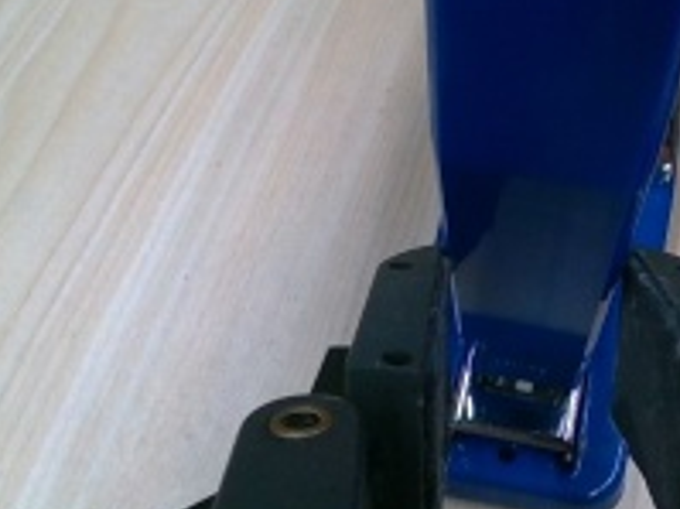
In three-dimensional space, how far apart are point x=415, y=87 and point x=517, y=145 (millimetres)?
145 mm
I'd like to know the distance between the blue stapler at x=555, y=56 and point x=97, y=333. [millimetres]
145 mm
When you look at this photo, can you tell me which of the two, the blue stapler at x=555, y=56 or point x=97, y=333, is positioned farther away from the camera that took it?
point x=97, y=333
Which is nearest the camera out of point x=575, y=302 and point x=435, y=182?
point x=575, y=302
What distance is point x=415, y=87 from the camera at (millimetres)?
221 mm
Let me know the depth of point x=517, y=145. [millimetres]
80 mm
